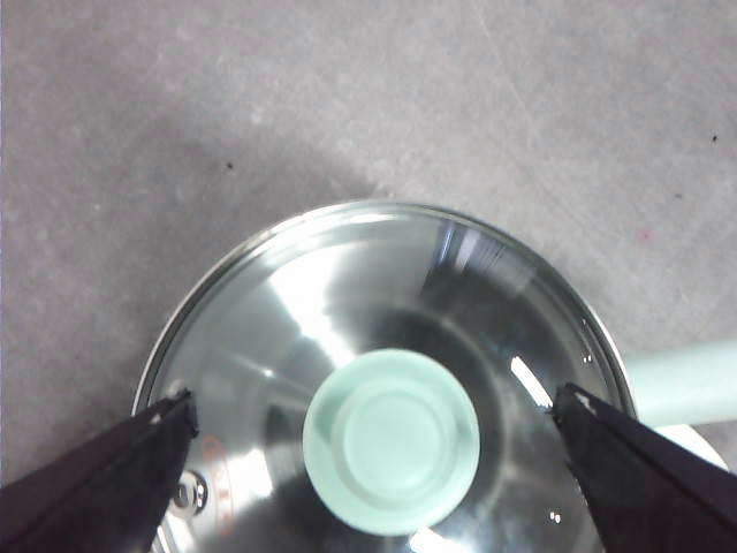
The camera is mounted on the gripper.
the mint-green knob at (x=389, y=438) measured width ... 4.8 centimeters.
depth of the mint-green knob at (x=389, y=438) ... 12.5 centimeters.
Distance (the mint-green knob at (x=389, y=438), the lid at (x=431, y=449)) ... 1.1 centimeters.
